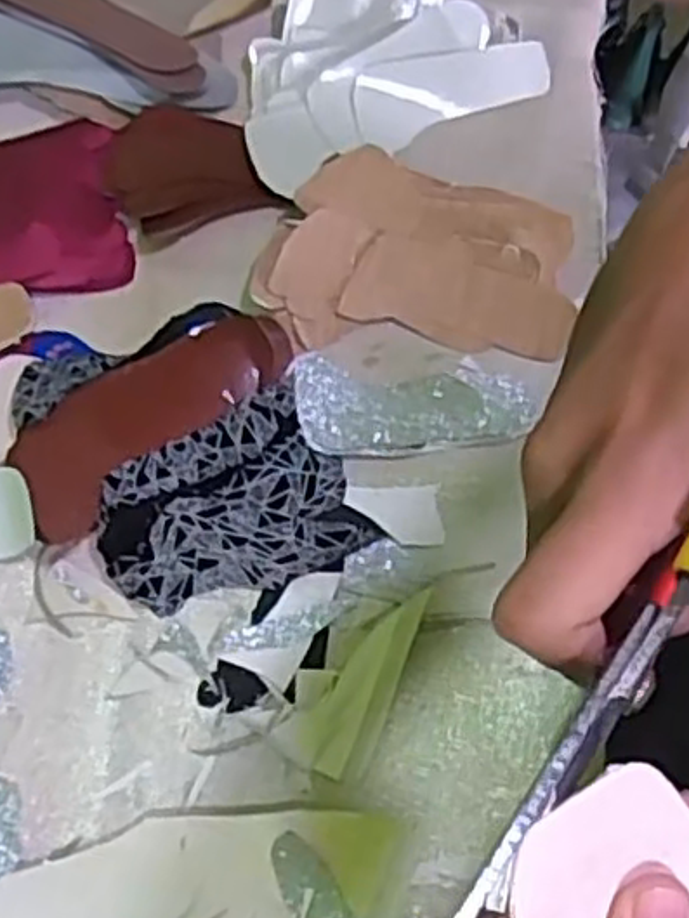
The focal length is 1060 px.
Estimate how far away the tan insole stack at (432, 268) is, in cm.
76.7
